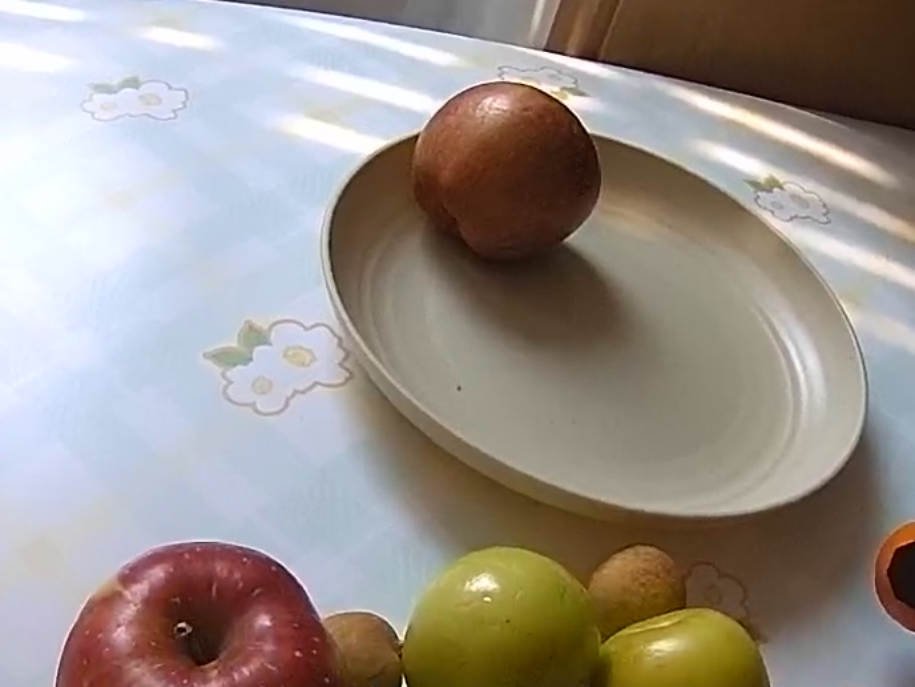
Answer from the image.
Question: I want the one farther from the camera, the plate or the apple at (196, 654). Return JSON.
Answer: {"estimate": "plate"}

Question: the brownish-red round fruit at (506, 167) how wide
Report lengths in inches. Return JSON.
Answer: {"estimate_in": 2.5}

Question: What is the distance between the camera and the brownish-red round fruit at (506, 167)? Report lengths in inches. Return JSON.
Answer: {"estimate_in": 12.5}

